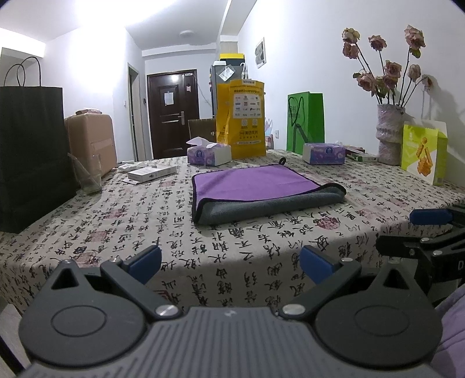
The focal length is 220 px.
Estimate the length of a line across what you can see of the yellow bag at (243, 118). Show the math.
Physical size ≈ 18.7 cm
Edge pixels: (218, 119), (264, 118)
Apparent size = √((264 − 218)² + (119 − 118)²) = 46 px
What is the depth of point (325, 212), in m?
0.357
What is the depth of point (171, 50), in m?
3.953
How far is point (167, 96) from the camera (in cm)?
451.8
